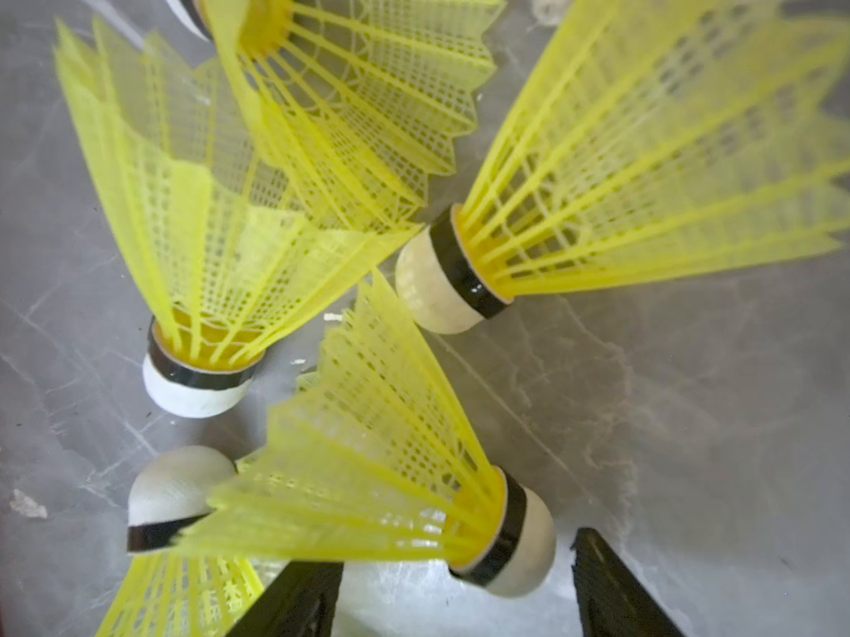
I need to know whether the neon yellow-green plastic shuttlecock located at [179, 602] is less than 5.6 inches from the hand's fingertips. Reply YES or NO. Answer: YES
